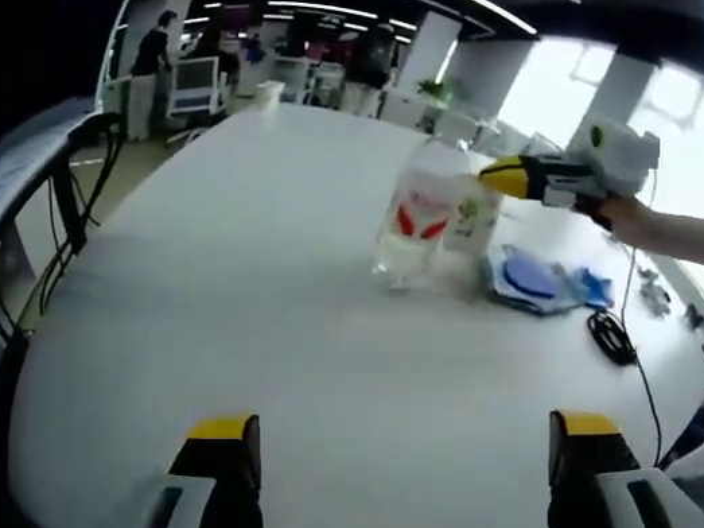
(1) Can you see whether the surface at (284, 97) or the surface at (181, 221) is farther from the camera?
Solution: surface at (284, 97)
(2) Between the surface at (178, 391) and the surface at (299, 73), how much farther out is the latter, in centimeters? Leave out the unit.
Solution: 213
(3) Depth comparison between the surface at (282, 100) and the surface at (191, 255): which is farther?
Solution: surface at (282, 100)
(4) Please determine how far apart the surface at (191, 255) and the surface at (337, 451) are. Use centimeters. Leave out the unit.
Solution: 23
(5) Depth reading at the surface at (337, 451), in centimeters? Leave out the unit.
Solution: 15
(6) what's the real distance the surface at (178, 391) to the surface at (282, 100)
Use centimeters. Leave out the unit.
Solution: 292
